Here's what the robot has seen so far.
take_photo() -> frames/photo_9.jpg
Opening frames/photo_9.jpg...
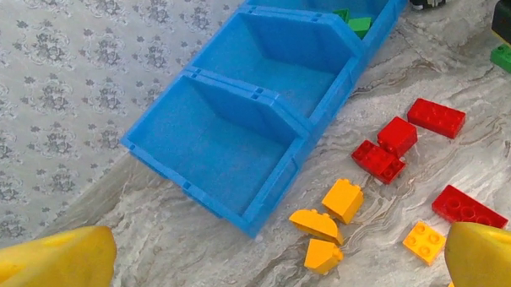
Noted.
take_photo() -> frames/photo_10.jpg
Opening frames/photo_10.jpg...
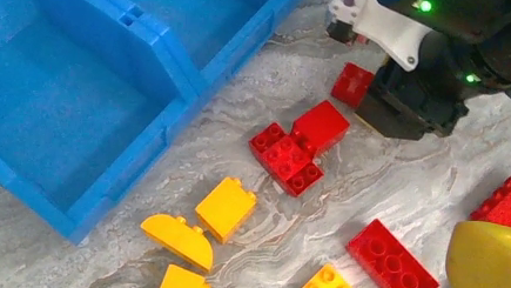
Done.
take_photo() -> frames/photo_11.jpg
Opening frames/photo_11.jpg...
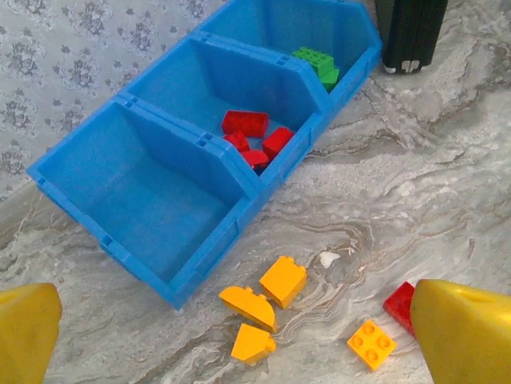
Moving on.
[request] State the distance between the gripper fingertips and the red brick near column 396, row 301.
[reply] 30.7 cm
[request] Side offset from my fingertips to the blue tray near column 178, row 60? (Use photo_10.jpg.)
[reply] 2.8 cm left
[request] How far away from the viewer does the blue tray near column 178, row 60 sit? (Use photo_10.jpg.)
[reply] 37.2 cm
